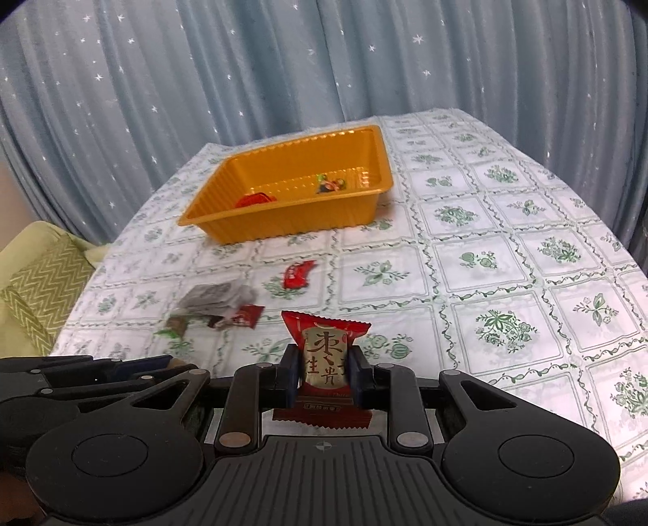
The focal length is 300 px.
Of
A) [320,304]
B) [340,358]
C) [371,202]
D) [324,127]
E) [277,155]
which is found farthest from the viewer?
[324,127]

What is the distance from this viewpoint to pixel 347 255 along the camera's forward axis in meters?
0.331

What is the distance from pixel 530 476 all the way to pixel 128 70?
3.774 ft

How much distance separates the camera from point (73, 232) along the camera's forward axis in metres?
1.081

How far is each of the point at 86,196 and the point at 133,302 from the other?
1073 mm

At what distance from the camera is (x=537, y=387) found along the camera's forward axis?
16.9cm

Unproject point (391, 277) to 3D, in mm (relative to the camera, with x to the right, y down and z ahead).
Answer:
(66, -2, 290)

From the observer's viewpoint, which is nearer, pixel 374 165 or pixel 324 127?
pixel 374 165

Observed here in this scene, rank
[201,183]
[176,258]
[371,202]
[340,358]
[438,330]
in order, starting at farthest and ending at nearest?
[201,183], [176,258], [371,202], [438,330], [340,358]

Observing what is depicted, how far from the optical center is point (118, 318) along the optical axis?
0.347 m

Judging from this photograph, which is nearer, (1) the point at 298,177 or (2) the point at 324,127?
(1) the point at 298,177

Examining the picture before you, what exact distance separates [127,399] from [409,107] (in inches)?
36.22

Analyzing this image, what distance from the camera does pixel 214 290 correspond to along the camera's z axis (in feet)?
0.945

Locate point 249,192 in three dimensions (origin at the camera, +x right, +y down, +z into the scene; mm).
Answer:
(-132, -155, 513)

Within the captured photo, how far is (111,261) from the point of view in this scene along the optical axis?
0.477 m

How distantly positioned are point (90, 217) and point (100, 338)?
1.121m

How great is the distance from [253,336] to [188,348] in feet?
0.242

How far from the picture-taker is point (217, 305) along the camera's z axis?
0.275 metres

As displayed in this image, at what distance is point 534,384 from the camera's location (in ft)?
0.563

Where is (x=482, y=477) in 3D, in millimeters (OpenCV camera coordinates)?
(30, 37, 42)

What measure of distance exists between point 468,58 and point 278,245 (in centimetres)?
81.1

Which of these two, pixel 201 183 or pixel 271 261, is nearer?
pixel 271 261

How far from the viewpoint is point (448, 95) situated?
0.684 meters
